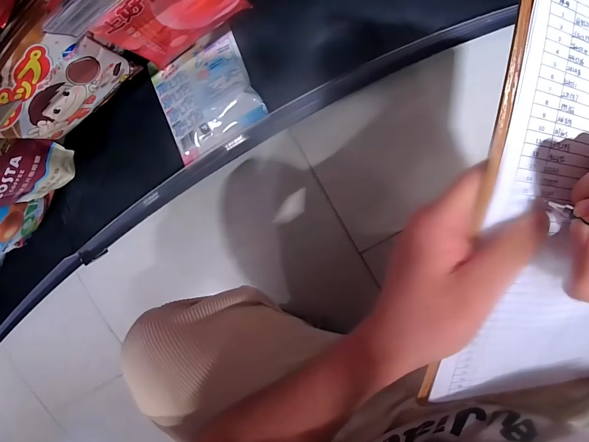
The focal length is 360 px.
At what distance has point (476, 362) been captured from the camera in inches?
8.30

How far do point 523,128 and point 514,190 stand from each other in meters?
0.034

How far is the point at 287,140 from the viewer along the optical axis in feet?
2.059

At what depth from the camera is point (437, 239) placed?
0.165m

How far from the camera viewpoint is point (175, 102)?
0.515 meters

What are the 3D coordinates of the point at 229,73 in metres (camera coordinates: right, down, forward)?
(-0.105, -0.211, 0.495)

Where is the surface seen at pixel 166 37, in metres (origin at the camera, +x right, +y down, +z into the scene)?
(-0.145, -0.183, 0.324)

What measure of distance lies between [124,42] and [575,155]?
0.373 meters

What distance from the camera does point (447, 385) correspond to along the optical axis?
0.216 meters

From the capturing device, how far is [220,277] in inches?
26.83

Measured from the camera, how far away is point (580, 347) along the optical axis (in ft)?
0.683

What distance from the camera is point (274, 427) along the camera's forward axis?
21.8cm

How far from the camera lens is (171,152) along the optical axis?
532mm

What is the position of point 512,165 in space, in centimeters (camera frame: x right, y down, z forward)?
(10.8, -2.8, 15.5)
